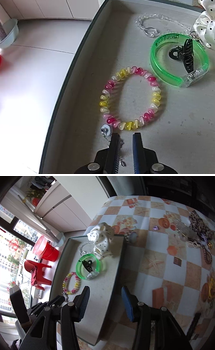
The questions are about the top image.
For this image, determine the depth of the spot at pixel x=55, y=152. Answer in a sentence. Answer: The spot at pixel x=55, y=152 has a depth from the camera of 0.141 m.
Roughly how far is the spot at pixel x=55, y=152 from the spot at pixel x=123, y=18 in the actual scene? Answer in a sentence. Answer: distance from the spot at pixel x=55, y=152 to the spot at pixel x=123, y=18 is roughly 0.212 m
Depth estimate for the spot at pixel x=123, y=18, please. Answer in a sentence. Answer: The spot at pixel x=123, y=18 sits 0.226 m from the camera.
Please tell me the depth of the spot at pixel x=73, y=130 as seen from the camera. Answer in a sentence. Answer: In camera coordinates, the spot at pixel x=73, y=130 has a depth of 0.162 m.
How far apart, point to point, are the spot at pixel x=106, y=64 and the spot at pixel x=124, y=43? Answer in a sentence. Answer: Measured point to point, the spot at pixel x=106, y=64 and the spot at pixel x=124, y=43 are 0.041 m apart.
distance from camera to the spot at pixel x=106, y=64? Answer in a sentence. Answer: The distance between the lens and the spot at pixel x=106, y=64 is 0.191 m.
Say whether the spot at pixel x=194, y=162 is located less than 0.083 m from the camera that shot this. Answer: No
